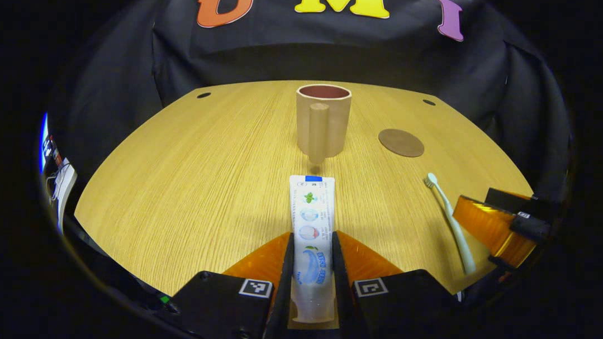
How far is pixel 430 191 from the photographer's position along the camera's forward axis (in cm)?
19.6

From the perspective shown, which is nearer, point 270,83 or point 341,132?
point 341,132

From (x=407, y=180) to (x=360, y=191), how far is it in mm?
76

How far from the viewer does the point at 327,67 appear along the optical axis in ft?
1.74

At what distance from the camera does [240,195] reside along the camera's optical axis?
201 mm

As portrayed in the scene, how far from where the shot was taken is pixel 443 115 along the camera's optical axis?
38.8 cm

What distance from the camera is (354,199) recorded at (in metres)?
0.19

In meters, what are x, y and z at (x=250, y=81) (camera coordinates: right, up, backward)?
(-0.200, 0.374, -0.579)

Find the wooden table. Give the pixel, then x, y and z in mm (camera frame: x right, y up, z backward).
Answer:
(193,165), at (-165, 5, -238)

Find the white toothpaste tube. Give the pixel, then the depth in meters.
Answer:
(311, 221), 0.139 meters

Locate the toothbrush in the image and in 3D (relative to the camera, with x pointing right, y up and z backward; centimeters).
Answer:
(455,225), at (17.8, -7.9, -14.2)

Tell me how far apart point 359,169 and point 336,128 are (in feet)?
0.23

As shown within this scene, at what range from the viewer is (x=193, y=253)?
0.14 meters

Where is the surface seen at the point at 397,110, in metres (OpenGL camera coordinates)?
(0.243, 0.171, -0.384)

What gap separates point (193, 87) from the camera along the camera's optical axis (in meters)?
0.59

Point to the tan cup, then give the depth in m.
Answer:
(323, 122), 0.176 m

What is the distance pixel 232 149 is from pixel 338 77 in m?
0.51

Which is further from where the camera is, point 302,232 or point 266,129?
point 266,129

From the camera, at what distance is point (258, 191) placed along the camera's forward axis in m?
0.21

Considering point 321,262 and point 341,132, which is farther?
point 341,132

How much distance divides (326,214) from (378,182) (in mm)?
108
